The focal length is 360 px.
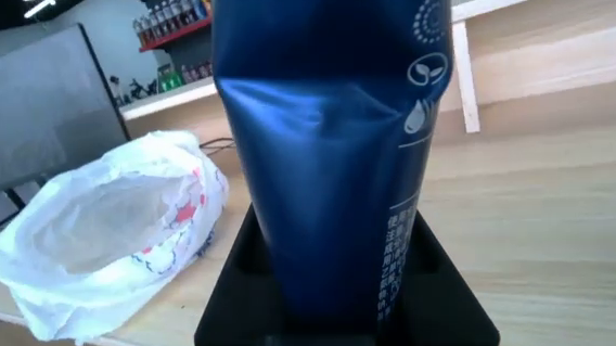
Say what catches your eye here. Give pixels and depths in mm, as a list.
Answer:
- bag (106, 228): 587 mm
- tube (330, 148): 53 mm

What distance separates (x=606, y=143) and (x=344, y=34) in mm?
453

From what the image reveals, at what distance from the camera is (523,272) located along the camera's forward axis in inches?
11.02

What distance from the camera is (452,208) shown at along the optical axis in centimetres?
37.6

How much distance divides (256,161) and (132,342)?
0.397 m

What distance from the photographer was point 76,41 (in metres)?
0.719

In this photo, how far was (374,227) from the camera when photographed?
60 mm

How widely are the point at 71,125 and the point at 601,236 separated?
0.922 m

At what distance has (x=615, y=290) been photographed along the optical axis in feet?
0.800

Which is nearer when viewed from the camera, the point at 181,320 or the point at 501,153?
the point at 181,320

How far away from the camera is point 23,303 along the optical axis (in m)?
0.406

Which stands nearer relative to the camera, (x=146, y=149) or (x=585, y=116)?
(x=585, y=116)

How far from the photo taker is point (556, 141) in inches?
16.26

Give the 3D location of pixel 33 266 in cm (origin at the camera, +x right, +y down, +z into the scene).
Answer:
(-35.8, 12.2, 44.9)

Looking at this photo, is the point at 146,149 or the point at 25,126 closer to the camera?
the point at 146,149

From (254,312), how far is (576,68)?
22.80 inches

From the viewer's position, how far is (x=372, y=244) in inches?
2.45

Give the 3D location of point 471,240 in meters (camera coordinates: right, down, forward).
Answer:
(0.151, 0.062, 0.329)
